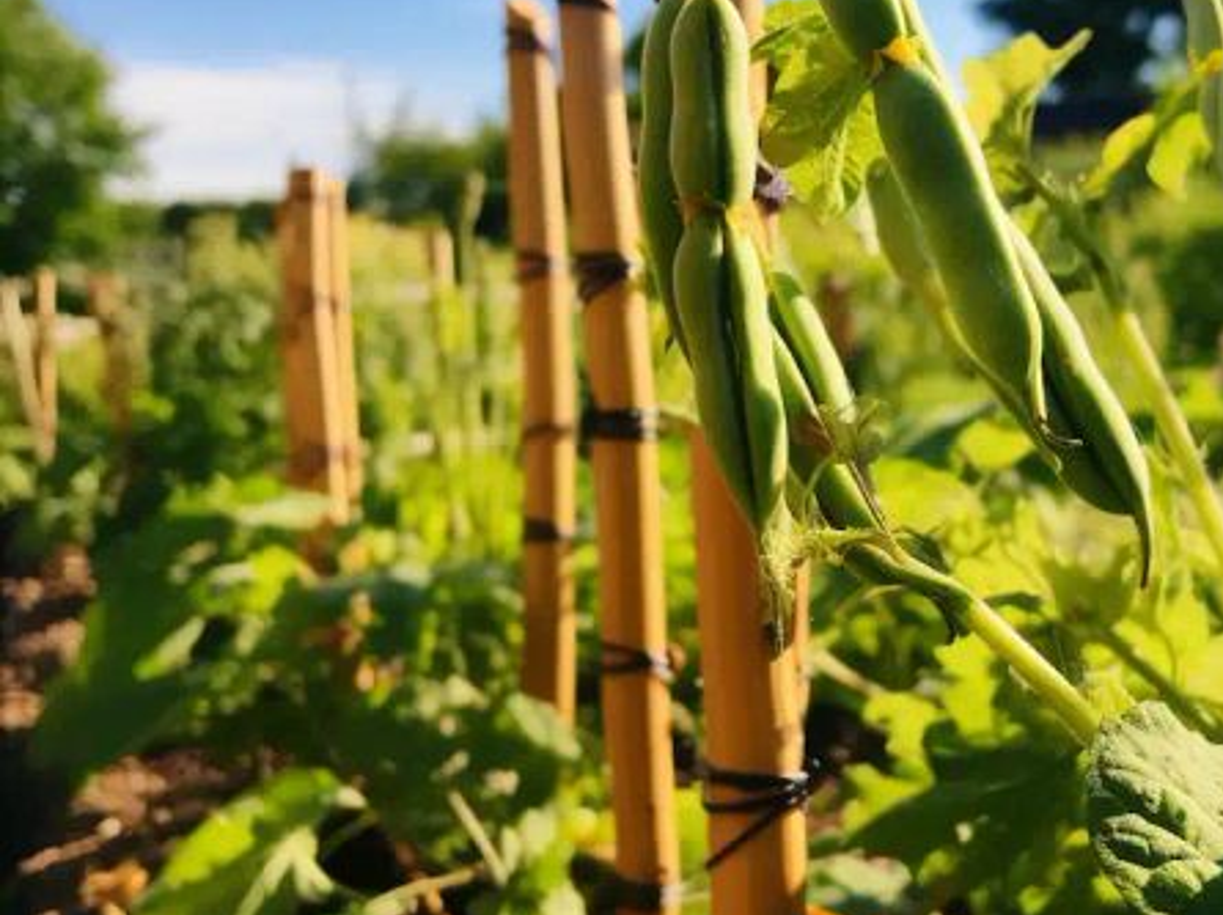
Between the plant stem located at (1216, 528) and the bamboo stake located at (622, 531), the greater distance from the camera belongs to the bamboo stake.
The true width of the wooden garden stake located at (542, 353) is 0.7 inches.
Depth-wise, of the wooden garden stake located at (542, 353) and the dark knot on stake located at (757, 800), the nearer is the dark knot on stake.
